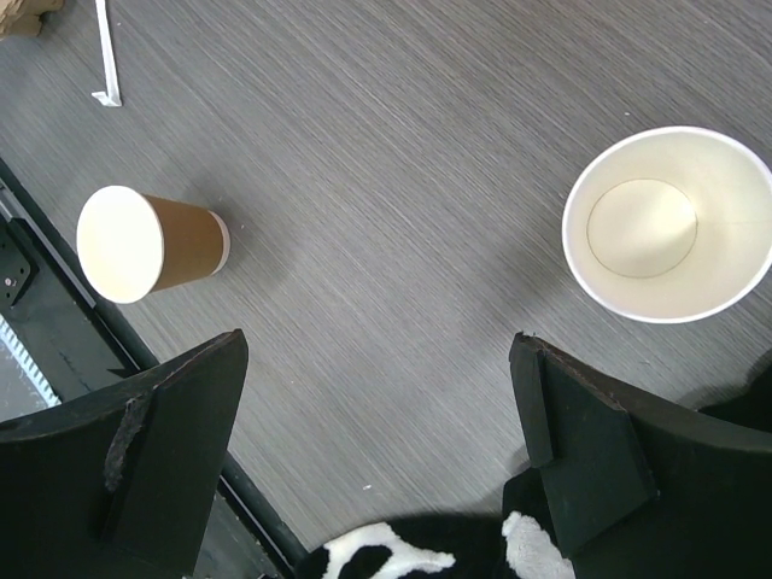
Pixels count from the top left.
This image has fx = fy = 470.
[request] In the approach direction, what's the distance between the fingertips and the cup at column 142, row 244?
[A] 79 mm
[B] 161 mm
[C] 113 mm
[D] 55 mm
[reply] B
[request] distance left right from fingers to the cup at column 142, row 244?
[A] left by 176 mm
[B] right by 176 mm
[reply] A
